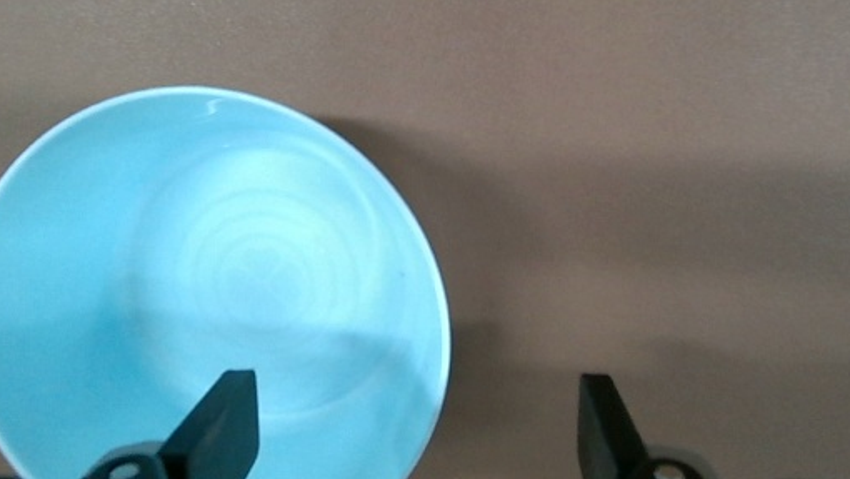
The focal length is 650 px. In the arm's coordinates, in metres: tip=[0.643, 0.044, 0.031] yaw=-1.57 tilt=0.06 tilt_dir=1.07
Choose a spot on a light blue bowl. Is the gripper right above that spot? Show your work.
Light blue bowl: pixel (185, 234)
Spot straight below the gripper: (423, 396)
Gap right in the picture: about -0.074 m
Gap up in the picture: about 0.036 m
Picture right, in the arm's axes = (cos(yaw), sin(yaw)) = (cos(-1.57), sin(-1.57)) = (0.001, -1.000)
Picture up, in the arm's axes = (-sin(yaw), cos(yaw)) = (1.000, 0.001)
Move = gap right * picture right + gap up * picture up = -0.074 * (0.001, -1.000) + 0.036 * (1.000, 0.001) = (0.036, 0.074) m
Goal = tip + move = (0.643, 0.044) + (0.036, 0.074) = (0.679, 0.118) m
Distance to move = sqrt(0.036^2 + 0.074^2) = 0.082 m
Lined up (within 0.02 m)? 0.082 >= 0.02, so no
